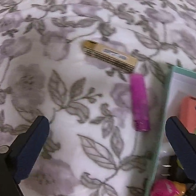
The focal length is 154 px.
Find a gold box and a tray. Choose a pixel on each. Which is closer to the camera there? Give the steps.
Gold box: pixel (109, 55), depth: about 21.6 cm
Tray: pixel (164, 104), depth: about 18.7 cm
Compare the depths: 18.7 < 21.6
Closer: tray
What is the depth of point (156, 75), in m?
0.232
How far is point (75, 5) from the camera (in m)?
0.269
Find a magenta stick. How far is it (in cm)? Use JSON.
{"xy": [139, 101], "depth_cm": 20.2}
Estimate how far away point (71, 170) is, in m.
0.162
